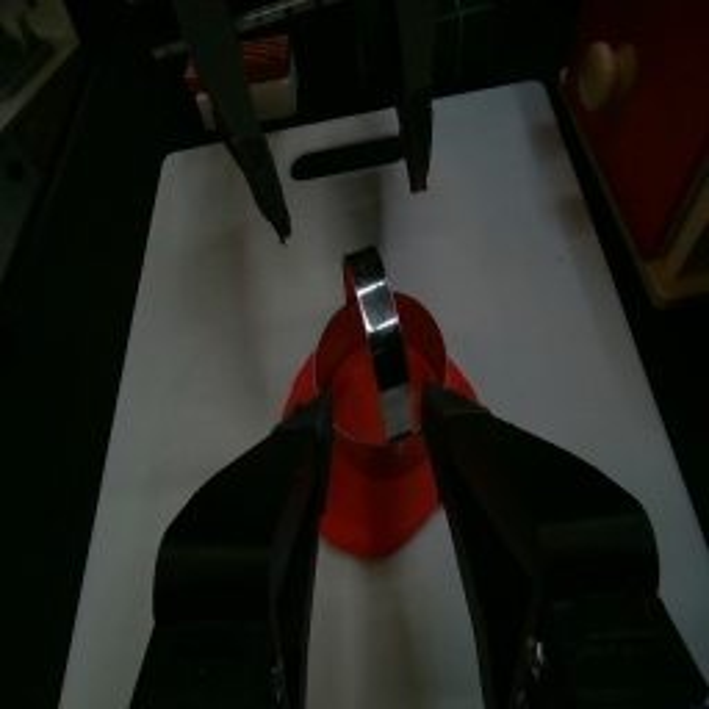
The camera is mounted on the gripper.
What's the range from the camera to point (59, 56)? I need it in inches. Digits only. 17.0
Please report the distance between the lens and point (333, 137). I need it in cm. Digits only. 32.5
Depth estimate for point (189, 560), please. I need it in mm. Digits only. 71
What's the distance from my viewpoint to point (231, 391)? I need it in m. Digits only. 0.246
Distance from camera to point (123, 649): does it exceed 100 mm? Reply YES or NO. YES
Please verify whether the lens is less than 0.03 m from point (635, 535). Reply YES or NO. NO
